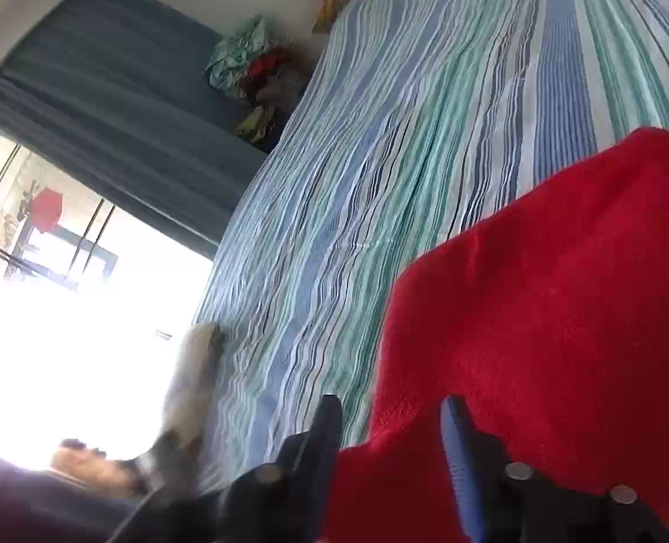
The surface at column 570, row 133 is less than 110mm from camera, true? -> no
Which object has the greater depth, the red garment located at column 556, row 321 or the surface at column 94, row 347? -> surface at column 94, row 347
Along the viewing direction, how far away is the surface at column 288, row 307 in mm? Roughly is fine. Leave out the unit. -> 416
